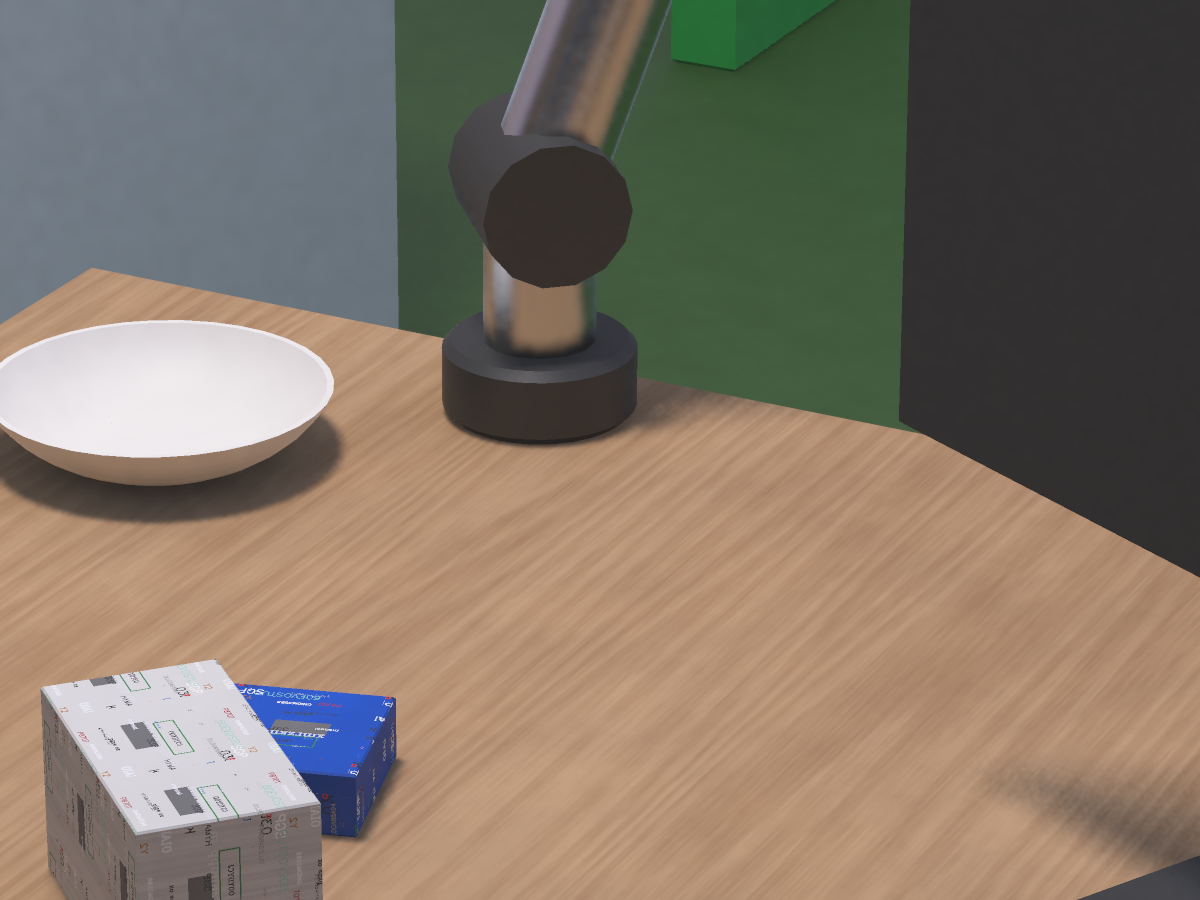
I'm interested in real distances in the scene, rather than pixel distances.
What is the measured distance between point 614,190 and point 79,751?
497mm

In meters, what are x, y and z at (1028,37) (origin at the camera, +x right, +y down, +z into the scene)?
(0.153, -0.147, 1.920)

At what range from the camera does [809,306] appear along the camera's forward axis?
4.299m

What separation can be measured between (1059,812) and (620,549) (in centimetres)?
29.1

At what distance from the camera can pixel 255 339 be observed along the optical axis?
7.907 feet

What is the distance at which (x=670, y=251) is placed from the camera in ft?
14.459

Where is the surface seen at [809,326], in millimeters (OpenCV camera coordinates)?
(166, -98, 4261)

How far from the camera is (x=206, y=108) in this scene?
3588 millimetres

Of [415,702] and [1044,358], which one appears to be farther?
[415,702]

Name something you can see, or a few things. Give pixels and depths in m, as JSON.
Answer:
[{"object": "box", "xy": [173, 792], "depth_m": 1.904}]

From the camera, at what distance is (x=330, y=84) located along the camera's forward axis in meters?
3.738

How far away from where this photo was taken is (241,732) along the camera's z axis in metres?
1.947

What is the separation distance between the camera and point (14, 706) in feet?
7.009

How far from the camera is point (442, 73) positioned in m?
4.800

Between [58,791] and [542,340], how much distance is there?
18.22 inches

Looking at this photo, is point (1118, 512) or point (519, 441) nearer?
point (1118, 512)

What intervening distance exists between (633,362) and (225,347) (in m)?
0.185
